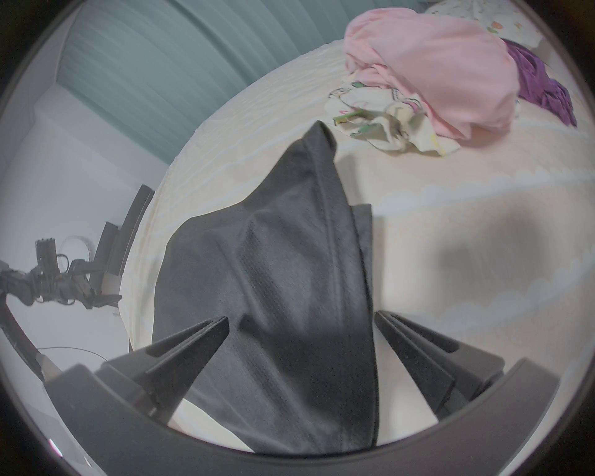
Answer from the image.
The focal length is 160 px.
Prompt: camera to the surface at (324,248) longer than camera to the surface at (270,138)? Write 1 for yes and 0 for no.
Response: 0

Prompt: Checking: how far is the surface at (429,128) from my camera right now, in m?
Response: 0.085 m

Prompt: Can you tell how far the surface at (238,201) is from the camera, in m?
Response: 0.194 m

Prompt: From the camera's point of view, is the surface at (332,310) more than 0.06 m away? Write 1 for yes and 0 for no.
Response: 1

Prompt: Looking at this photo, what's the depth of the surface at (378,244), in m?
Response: 0.095 m

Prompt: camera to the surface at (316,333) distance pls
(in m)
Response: 0.079 m

